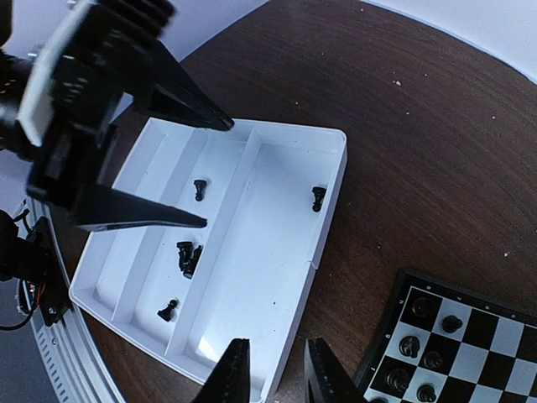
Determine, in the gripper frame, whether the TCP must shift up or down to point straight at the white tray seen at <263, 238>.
Down
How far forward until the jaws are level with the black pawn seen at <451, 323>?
Approx. 0.073 meters
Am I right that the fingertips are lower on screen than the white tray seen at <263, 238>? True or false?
True
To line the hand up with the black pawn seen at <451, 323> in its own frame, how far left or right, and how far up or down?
0.150 meters to the right and 0.087 meters down
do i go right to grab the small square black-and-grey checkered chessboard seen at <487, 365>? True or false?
True
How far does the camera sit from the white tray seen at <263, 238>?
Approx. 0.289 meters
